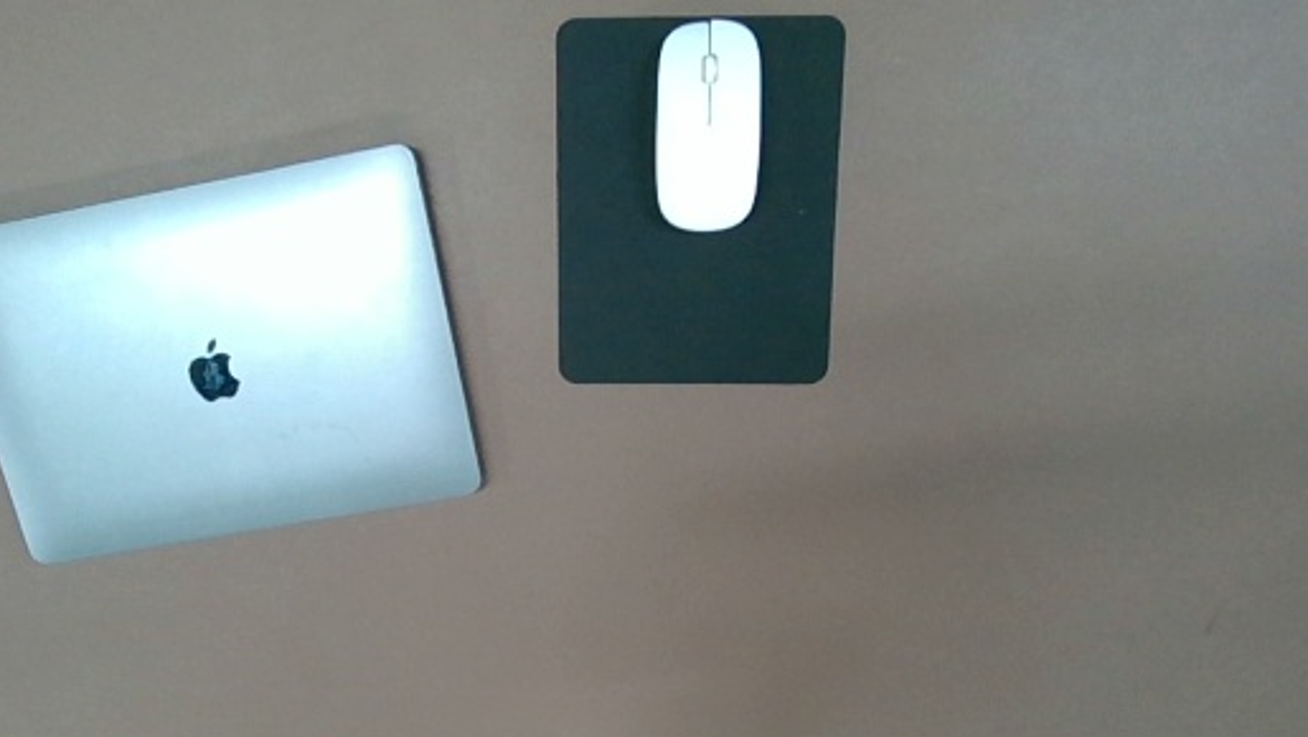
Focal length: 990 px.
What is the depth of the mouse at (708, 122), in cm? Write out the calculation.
Physical span ~ 11.4 cm
Edges: (708, 21), (708, 232)
Span in pixels = 232 - 21 = 211 px
Depth = focal length * physical span / span in pixels = 990 * 11.4 / 211 = 53.5 cm
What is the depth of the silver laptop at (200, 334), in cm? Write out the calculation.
Physical span ~ 21.0 cm
Edges: (172, 192), (240, 528)
Span in pixels = sqrt((240 - 172)**2 + (528 - 192)**2) = 343 px
Depth = focal length * physical span / span in pixels = 990 * 21.0 / 343 = 60.6 cm
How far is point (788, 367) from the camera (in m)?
0.605
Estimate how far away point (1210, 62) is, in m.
0.555
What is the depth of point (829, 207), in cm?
58.1
